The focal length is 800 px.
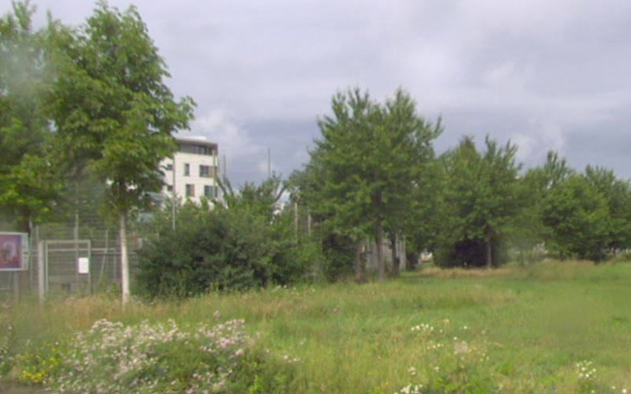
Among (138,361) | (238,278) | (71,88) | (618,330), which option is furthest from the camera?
(238,278)

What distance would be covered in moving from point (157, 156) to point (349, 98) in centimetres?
2085

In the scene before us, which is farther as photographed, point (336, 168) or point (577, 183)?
point (577, 183)

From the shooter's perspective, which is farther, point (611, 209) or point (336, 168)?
point (611, 209)

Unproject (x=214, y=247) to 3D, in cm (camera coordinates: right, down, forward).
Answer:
(-251, 126, 2020)

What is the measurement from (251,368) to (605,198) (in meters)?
71.6

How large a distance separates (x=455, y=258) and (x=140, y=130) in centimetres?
4494

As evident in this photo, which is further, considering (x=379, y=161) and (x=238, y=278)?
(x=379, y=161)

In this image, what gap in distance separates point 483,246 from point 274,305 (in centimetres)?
4221

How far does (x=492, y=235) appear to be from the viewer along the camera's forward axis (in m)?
55.4

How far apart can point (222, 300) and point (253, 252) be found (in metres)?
1.69

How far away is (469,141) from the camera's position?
5976cm

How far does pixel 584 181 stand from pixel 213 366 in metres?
71.6

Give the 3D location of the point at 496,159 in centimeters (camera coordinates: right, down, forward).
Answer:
(1216, -238, 5281)

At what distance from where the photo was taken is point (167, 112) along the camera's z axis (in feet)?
58.1

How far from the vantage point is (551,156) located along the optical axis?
2685 inches

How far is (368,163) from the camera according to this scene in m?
35.1

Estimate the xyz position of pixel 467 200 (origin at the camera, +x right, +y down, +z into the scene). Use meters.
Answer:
(10.02, 0.26, 52.02)

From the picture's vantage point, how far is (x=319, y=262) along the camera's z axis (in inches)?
875

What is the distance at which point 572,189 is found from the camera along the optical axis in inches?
2615

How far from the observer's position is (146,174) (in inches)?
720

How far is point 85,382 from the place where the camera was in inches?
377

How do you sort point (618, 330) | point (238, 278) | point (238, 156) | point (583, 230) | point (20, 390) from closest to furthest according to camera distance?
point (20, 390)
point (618, 330)
point (238, 278)
point (238, 156)
point (583, 230)
